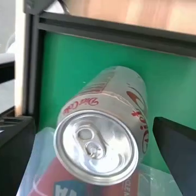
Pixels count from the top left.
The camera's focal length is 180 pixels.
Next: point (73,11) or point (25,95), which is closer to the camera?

Point (73,11)

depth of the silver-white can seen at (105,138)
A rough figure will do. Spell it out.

Four inches

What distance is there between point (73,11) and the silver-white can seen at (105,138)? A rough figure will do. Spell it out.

Six inches

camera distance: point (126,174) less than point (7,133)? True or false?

False

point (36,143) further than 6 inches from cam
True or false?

True

